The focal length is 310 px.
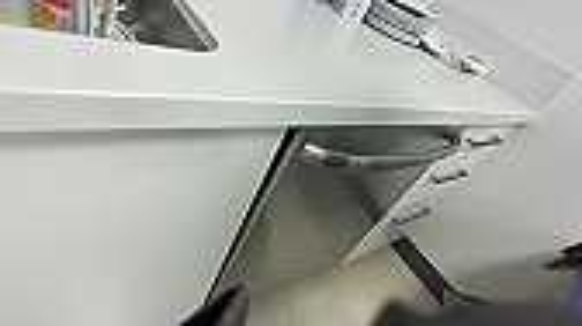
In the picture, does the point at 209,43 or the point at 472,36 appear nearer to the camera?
the point at 209,43

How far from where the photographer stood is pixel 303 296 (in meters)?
1.24

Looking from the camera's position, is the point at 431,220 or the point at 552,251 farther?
the point at 431,220

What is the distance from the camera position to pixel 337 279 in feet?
4.49

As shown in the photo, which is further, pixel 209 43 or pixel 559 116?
pixel 559 116

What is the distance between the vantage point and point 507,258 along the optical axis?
126.5 centimetres

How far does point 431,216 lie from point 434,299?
39.9cm

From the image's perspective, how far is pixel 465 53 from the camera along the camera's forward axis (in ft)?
3.81

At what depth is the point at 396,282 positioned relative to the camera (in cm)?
148.2

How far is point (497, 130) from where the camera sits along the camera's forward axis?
1066mm

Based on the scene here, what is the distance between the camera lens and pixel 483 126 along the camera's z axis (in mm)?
960

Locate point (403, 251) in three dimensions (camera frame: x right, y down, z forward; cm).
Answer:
(56.3, 43.9, 157.3)

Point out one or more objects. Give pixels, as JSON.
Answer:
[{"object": "horizontal bar handle", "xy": [382, 161]}, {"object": "white counter", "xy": [261, 91]}, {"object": "dishwasher", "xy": [323, 220]}]

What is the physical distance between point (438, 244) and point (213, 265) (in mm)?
1153

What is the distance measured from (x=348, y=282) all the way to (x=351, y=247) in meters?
0.25

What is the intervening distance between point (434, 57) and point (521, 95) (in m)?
0.38

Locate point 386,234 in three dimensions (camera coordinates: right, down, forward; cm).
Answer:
(41.3, 30.6, 136.4)

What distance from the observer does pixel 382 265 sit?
1530mm
